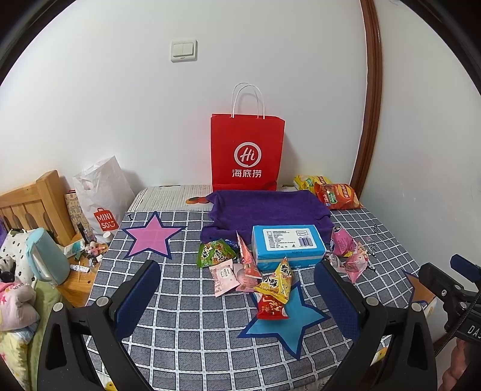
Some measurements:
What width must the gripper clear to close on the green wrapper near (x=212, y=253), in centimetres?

5.0

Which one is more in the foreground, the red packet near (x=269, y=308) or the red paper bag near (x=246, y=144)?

red packet

